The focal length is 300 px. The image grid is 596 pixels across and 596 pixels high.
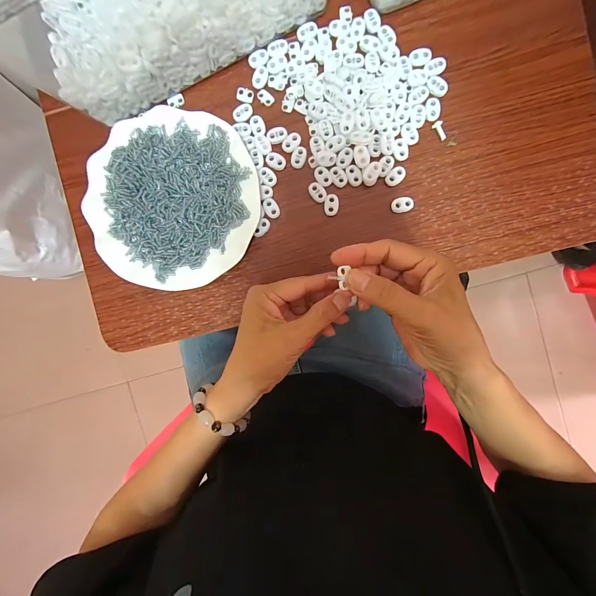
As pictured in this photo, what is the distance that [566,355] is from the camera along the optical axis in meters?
0.81

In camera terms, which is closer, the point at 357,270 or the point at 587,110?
the point at 357,270

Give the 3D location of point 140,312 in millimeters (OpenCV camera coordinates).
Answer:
(-181, 17, 341)

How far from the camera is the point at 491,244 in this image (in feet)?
1.06

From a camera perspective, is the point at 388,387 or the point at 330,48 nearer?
the point at 330,48

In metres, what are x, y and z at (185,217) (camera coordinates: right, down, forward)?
(-0.121, -0.087, 0.320)

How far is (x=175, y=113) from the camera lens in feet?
1.03

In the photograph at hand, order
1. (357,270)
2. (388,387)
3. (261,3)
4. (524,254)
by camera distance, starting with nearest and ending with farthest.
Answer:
(357,270)
(261,3)
(524,254)
(388,387)

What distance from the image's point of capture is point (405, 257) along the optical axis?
232 mm

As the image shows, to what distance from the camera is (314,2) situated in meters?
0.30

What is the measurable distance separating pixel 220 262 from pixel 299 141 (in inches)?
6.14

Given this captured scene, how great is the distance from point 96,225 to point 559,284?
1043 mm

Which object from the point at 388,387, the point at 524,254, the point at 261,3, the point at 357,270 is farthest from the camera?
the point at 388,387

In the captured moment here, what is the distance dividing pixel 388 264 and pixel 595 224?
25.2 cm

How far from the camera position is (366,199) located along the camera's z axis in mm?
322

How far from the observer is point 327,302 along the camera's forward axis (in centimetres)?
24.9

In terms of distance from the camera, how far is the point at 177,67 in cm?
29.8

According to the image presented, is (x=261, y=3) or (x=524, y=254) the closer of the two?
(x=261, y=3)

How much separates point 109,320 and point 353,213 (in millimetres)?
306

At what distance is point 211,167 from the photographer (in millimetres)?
312

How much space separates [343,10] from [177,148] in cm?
22.7

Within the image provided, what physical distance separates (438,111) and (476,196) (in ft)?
0.32

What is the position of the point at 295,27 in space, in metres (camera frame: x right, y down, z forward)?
(-0.002, -0.287, 0.315)
